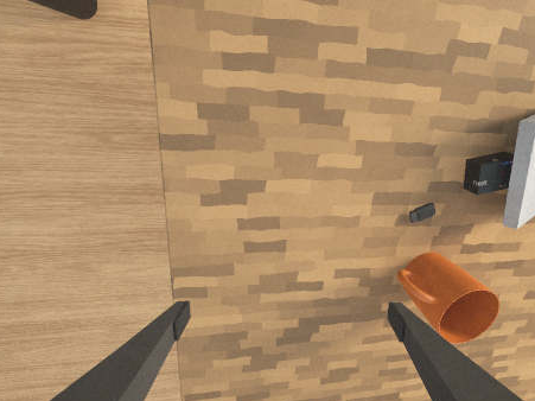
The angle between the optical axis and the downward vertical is 22°.
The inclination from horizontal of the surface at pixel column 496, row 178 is 0°.
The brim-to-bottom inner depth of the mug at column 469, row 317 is 9.3cm.
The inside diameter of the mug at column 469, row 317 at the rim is 8.1cm.
